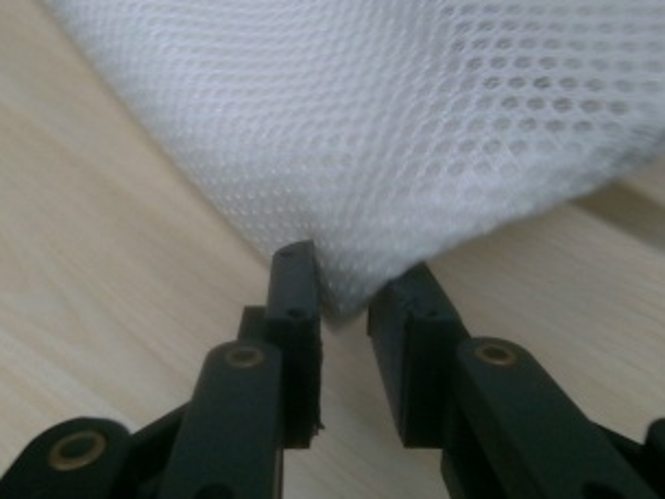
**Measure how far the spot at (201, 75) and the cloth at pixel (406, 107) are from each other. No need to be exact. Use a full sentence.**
The vector from the spot at (201, 75) to the cloth at pixel (406, 107) has a length of 59 millimeters.

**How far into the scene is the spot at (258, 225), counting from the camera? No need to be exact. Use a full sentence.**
Looking through the camera, the spot at (258, 225) is about 121 millimeters away.

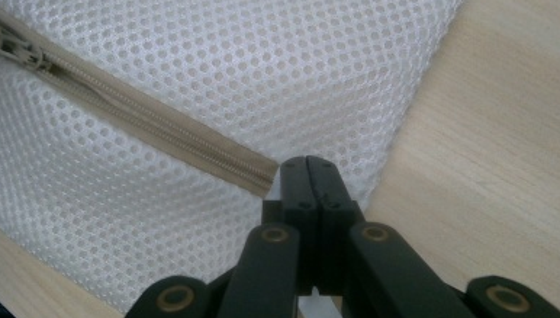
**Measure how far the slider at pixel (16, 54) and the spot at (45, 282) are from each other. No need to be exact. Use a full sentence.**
The vector from the slider at pixel (16, 54) to the spot at (45, 282) has a length of 91 millimeters.

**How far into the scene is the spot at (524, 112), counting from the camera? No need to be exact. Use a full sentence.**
Looking through the camera, the spot at (524, 112) is about 105 millimeters away.

